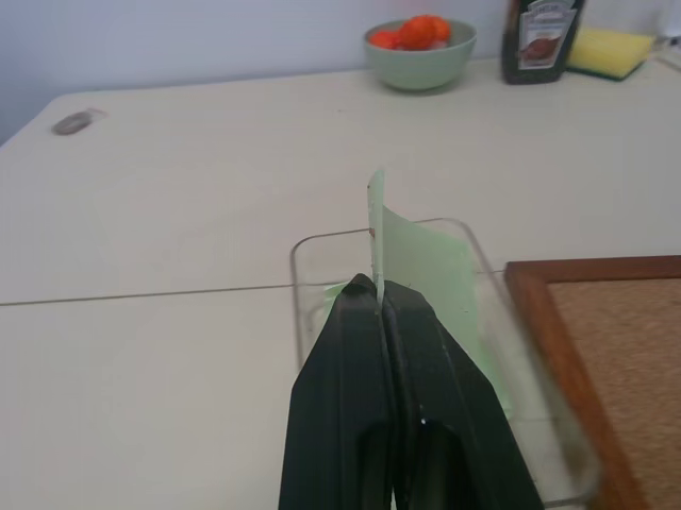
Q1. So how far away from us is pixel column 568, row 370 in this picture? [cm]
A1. approx. 20.8 centimetres

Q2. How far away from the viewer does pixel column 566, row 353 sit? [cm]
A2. approx. 21.5 centimetres

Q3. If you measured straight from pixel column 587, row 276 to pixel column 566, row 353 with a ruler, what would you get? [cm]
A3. approx. 6.2 centimetres

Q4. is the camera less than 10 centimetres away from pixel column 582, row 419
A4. nope

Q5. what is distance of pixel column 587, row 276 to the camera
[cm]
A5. approx. 25.2 centimetres

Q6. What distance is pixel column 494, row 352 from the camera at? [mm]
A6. approx. 228 millimetres

